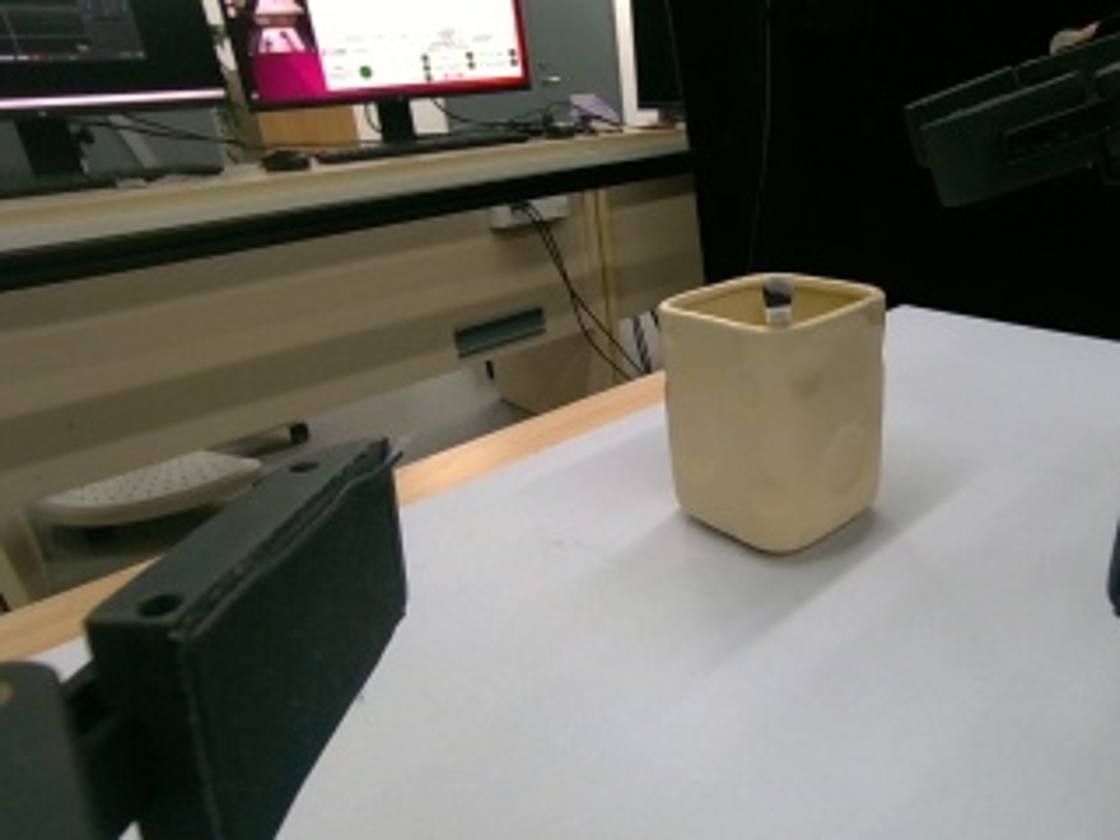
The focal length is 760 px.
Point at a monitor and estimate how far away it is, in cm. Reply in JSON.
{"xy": [379, 54], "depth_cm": 157.6}
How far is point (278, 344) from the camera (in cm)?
133.8
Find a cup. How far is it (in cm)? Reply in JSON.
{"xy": [771, 369], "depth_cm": 30.0}
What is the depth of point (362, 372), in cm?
144.9
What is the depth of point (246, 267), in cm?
126.5
